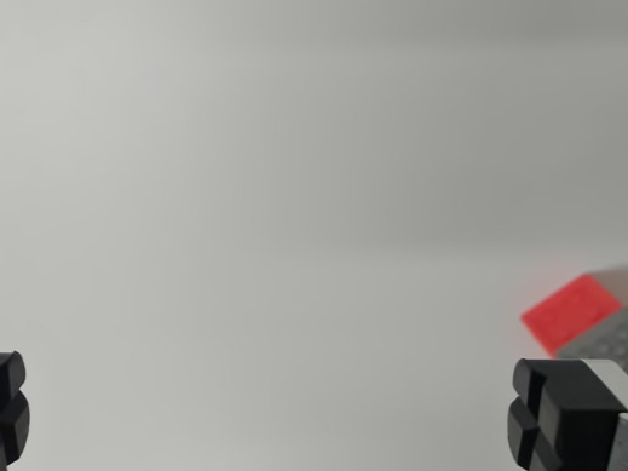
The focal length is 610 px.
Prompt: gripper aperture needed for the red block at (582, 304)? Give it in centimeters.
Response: 5.4 centimeters wide.

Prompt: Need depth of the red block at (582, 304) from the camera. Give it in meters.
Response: That's 0.407 meters.

